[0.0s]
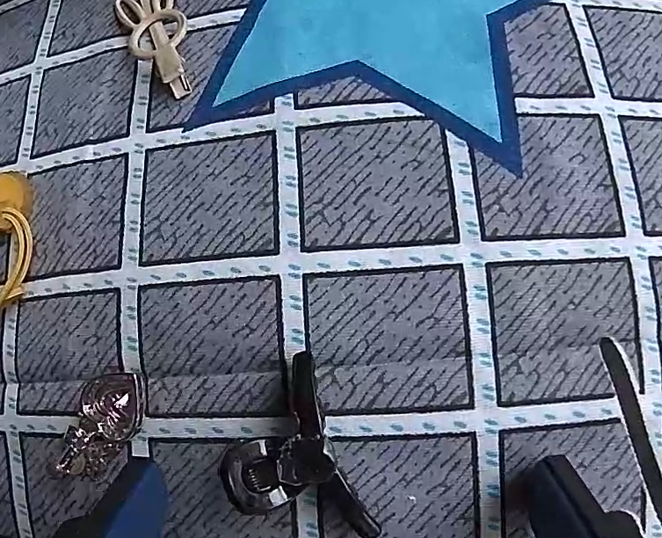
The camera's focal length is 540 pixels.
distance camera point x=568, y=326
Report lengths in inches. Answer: 4.7 in
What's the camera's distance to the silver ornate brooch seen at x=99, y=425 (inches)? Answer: 4.9 in
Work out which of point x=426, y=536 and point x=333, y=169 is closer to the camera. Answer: point x=426, y=536
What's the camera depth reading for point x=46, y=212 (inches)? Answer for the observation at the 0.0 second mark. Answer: 5.8 in
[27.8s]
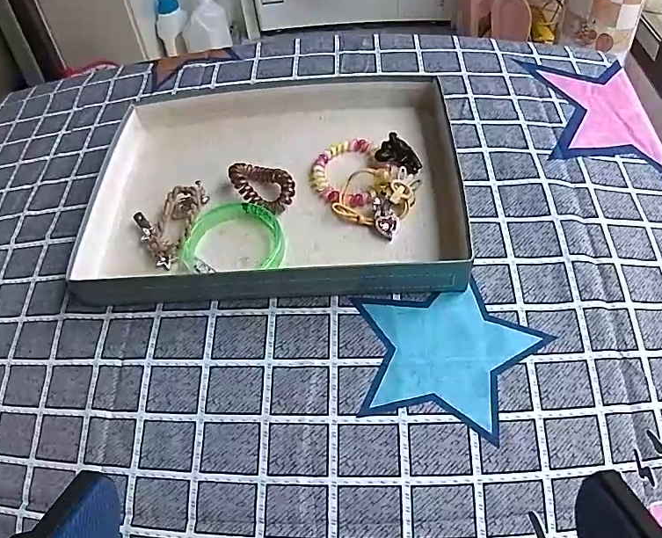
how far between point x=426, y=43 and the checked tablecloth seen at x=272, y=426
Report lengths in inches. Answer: 17.2 in
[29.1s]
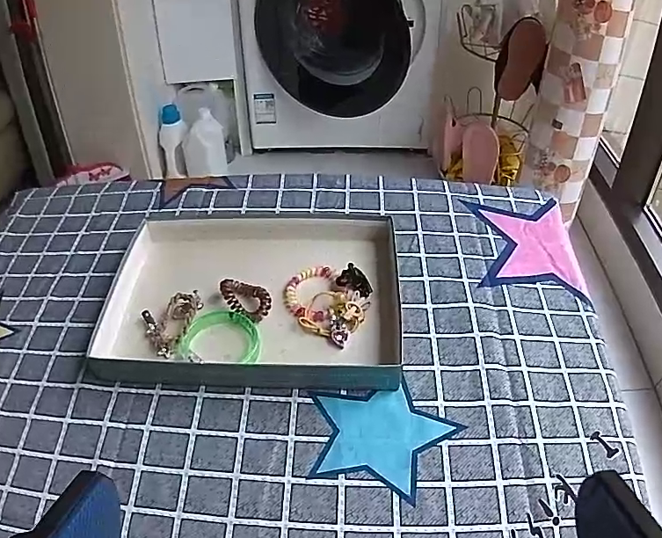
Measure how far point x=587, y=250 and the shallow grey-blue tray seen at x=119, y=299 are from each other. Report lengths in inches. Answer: 54.0 in
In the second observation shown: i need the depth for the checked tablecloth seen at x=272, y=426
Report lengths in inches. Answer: 12.9 in
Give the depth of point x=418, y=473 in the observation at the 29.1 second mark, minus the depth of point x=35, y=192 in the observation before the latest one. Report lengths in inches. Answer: -2.7 in
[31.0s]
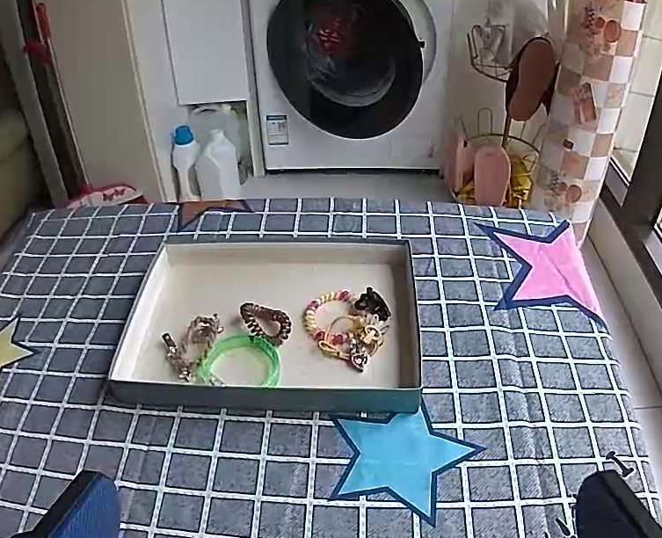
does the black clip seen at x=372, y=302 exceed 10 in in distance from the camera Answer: yes
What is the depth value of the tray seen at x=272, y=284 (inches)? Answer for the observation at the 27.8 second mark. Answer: 14.5 in
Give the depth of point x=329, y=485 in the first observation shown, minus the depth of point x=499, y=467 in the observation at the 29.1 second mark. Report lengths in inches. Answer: -11.7 in
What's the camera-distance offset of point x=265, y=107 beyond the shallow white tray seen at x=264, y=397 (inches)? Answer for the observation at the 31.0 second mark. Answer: 47.0 in
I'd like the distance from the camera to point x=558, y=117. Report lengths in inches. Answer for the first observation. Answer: 5.1 in
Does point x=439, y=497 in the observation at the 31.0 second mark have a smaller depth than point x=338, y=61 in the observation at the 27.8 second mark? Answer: yes
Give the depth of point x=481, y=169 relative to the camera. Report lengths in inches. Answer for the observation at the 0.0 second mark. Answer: 5.1 in
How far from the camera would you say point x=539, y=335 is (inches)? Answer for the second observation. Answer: 13.7 in
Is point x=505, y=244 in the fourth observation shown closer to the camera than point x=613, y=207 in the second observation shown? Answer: no
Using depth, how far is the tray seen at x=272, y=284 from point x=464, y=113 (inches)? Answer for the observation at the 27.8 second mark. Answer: 10.0 in
